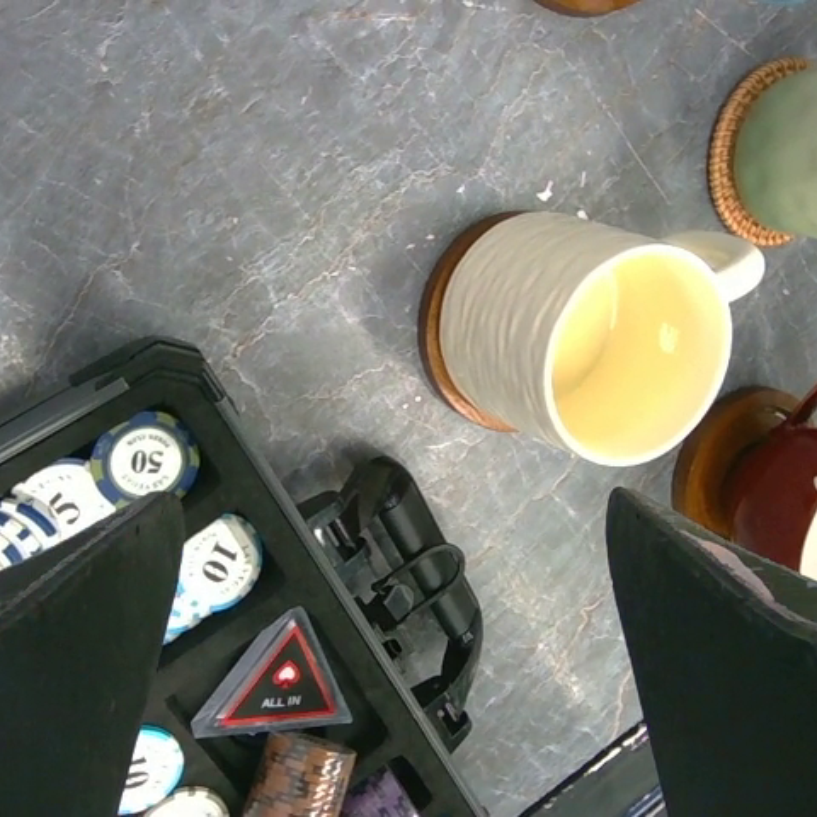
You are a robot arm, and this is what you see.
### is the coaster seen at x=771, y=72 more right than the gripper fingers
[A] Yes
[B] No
A

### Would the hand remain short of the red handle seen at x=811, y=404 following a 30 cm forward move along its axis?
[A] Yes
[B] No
B

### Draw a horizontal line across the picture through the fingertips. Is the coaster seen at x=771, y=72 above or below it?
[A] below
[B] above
B

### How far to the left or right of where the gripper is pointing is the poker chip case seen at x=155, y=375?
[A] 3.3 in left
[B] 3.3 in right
A

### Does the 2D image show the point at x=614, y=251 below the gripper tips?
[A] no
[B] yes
A

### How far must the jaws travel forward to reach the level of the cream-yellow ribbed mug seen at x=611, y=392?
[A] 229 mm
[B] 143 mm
B

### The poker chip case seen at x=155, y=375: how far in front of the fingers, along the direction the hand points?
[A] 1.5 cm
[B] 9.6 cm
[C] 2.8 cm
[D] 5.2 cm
B

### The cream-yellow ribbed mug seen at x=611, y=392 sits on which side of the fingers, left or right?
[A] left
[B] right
B

